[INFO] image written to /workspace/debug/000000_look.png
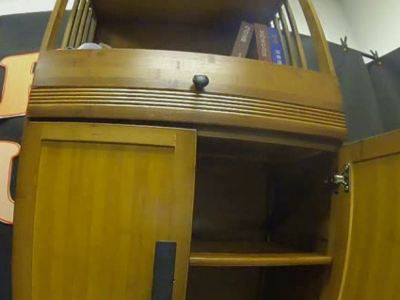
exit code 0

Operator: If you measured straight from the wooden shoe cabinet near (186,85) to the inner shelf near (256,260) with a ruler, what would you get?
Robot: 34.4 cm
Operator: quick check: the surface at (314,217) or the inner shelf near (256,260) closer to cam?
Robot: the inner shelf near (256,260)
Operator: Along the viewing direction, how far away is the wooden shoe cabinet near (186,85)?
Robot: 49.4 cm
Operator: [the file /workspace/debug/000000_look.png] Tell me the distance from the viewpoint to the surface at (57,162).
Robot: 42.2 cm
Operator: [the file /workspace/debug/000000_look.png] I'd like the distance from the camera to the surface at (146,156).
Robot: 45.2 cm
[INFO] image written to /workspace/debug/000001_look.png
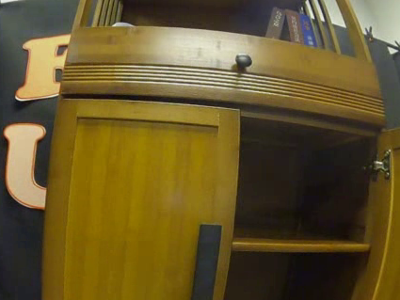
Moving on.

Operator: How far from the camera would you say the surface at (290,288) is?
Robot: 75.1 cm
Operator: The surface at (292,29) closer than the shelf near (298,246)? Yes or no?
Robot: no
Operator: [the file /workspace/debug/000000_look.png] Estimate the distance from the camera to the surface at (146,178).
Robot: 44.5 cm
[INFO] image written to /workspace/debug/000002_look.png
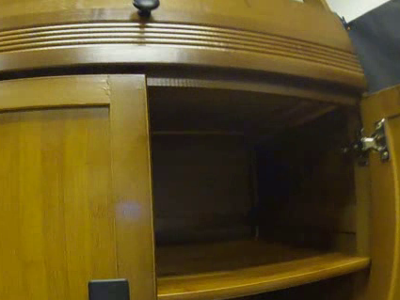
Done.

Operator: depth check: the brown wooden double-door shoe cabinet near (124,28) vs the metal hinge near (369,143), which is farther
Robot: the metal hinge
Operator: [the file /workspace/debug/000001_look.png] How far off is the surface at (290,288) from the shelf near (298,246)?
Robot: 42.4 cm
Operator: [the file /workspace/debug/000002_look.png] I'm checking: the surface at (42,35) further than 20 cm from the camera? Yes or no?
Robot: yes
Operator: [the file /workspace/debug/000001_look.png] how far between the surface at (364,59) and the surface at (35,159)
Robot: 95.1 cm
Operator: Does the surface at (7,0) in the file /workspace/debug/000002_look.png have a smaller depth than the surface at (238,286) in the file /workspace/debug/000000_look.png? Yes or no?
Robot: yes
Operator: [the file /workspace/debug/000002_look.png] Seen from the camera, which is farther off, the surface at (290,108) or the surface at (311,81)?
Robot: the surface at (290,108)
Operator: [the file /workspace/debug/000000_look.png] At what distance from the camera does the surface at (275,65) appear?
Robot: 53.5 cm
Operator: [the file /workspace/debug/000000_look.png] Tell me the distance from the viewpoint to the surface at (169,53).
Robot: 51.2 cm
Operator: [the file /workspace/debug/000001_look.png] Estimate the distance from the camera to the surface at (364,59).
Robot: 52.1 cm
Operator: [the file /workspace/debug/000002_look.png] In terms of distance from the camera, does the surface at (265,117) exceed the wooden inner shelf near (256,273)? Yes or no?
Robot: yes
